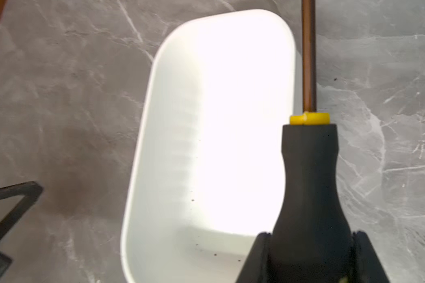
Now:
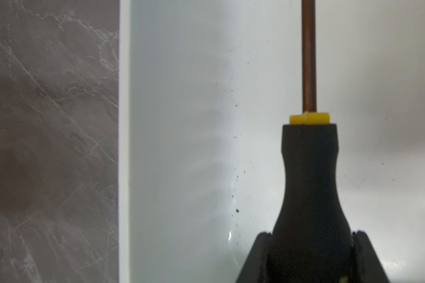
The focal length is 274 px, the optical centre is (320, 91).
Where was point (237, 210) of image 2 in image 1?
[192, 200]
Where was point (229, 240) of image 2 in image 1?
[185, 217]
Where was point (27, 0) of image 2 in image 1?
[103, 86]
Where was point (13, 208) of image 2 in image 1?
[68, 208]
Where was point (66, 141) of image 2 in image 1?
[108, 164]
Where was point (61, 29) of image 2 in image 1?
[118, 101]
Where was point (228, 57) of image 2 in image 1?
[198, 114]
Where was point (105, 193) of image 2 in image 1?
[123, 195]
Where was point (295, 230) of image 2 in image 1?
on the gripper
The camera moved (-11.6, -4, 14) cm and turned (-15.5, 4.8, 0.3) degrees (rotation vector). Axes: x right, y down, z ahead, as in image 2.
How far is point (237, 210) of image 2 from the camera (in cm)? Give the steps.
Same point in image 1: (192, 200)
Lens distortion: small, but non-square pixels can throw off triangulation
Depth by eye ≈ 17.1 cm
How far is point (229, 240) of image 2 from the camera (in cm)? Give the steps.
Same point in image 1: (185, 217)
Lens distortion: small, but non-square pixels can throw off triangulation
Depth by eye ≈ 17.0 cm
